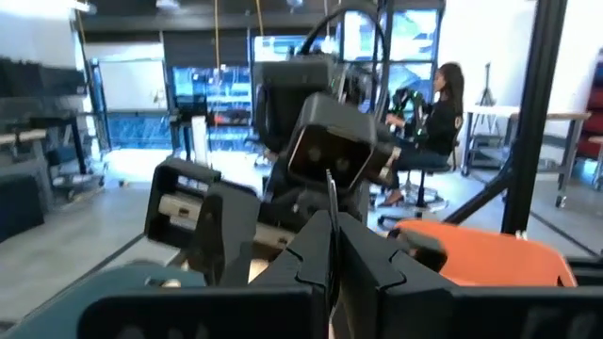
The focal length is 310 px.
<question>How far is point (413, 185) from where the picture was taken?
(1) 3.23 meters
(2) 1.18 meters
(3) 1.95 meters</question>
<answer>1</answer>
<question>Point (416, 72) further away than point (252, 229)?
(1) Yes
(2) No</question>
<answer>1</answer>
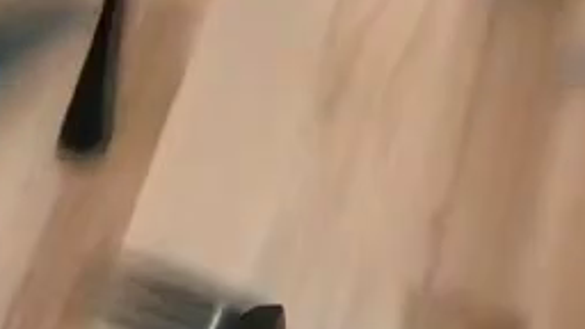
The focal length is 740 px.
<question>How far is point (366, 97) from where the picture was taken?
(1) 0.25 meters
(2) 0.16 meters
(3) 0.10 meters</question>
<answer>1</answer>
